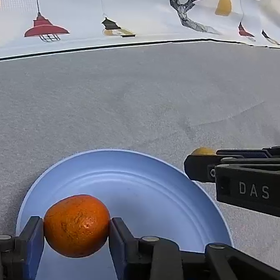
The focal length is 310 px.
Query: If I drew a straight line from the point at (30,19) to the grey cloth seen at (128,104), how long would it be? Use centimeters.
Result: 24 centimeters
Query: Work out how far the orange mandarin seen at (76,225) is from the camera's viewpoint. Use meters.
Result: 0.14 meters
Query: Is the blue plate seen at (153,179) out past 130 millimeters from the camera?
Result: yes
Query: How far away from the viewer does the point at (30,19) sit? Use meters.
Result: 0.47 meters
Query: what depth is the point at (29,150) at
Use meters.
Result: 0.31 meters
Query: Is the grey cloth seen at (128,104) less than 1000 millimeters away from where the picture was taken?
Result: yes
